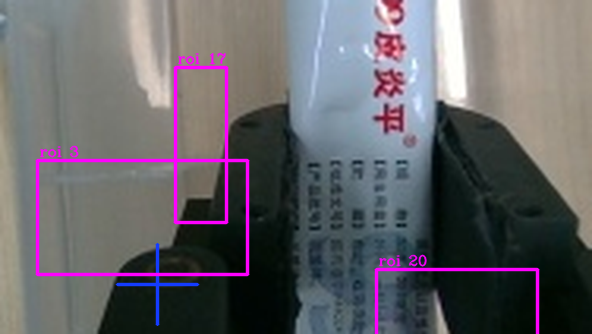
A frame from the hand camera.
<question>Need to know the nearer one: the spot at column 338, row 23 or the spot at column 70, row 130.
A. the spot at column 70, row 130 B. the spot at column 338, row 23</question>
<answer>B. the spot at column 338, row 23</answer>
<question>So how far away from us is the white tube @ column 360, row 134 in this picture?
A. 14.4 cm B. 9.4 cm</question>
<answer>B. 9.4 cm</answer>
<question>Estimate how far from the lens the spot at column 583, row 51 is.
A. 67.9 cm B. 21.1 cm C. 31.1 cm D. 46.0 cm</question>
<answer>B. 21.1 cm</answer>
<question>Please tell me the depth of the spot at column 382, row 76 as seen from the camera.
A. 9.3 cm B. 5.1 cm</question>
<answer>A. 9.3 cm</answer>
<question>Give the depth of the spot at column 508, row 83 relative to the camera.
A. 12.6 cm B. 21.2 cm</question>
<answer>B. 21.2 cm</answer>
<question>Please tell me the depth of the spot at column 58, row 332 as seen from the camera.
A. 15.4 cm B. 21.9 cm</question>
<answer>B. 21.9 cm</answer>
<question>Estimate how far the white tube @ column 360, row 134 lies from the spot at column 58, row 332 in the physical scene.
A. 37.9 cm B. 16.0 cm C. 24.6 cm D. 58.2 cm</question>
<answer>B. 16.0 cm</answer>
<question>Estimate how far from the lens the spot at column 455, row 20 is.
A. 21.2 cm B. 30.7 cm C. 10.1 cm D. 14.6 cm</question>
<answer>A. 21.2 cm</answer>
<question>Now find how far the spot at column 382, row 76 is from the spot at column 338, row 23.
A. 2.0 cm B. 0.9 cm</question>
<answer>B. 0.9 cm</answer>
